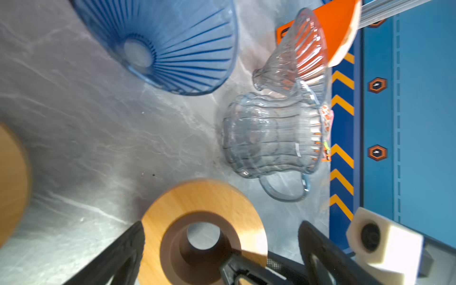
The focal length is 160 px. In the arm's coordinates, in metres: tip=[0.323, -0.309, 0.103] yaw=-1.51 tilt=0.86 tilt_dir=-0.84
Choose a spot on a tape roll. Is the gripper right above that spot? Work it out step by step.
Tape roll: pixel (203, 200)
Going straight down, the gripper lands at: (198, 218)
Offset right in the picture ≈ 0.004 m
Offset up in the picture ≈ 0.011 m
Picture right, in the arm's axes = (cos(yaw), sin(yaw)) = (cos(-1.51), sin(-1.51)) = (0.061, -0.998)
Picture up, in the arm's axes = (-sin(yaw), cos(yaw)) = (0.998, 0.061)
Move = offset right × picture right + offset up × picture up = 0.004 × (0.061, -0.998) + 0.011 × (0.998, 0.061) = (0.011, -0.003) m
New position = tip + move = (0.323, -0.309) + (0.011, -0.003) = (0.334, -0.312) m
Length of the move = √(0.011² + (-0.003)²) = 0.011 m
Lined up (within 0.02 m)? 0.011 < 0.02, so yes
